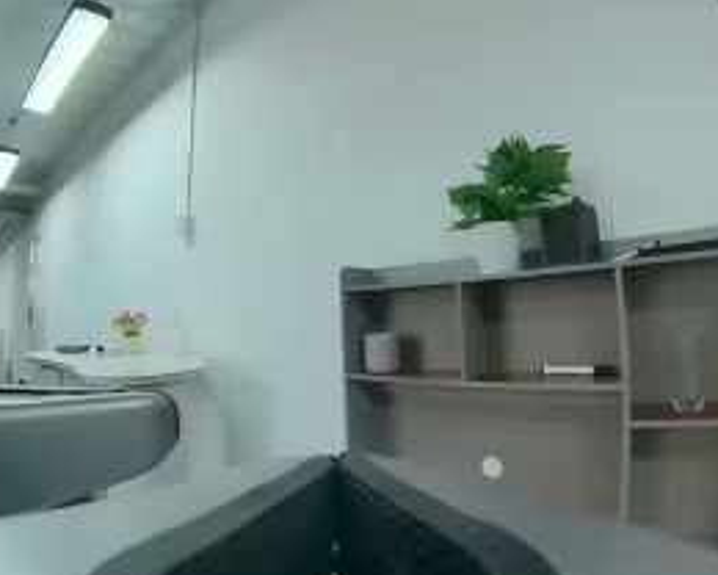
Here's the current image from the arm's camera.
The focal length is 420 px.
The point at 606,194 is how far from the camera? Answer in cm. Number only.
77.6
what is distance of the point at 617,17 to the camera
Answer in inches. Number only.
28.9
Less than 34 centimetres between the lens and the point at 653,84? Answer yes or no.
no
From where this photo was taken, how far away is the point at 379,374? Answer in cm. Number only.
97.6
